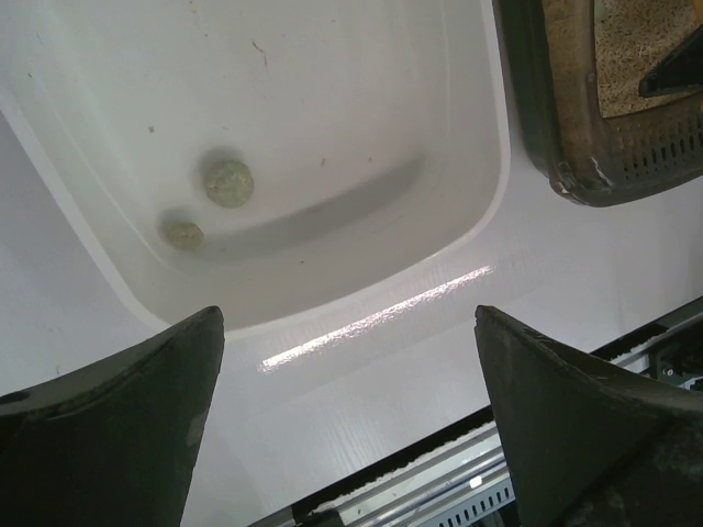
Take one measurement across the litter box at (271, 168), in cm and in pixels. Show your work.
True span ~ 28.4 cm
Edges: (37, 168), (508, 168)
Span in the image = 508 - 37 = 471 px
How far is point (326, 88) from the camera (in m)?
0.323
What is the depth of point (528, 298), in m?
0.439
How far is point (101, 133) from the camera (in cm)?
28.6
